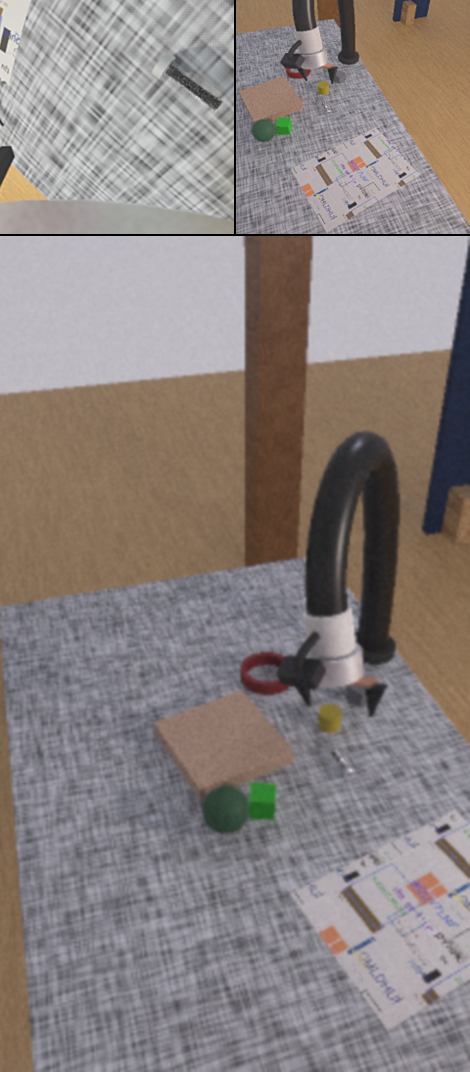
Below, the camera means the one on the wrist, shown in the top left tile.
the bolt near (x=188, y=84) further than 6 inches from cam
Yes

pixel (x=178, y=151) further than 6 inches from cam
Yes

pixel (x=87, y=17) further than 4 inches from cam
Yes

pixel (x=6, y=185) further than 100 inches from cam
No

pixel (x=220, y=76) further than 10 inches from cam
No

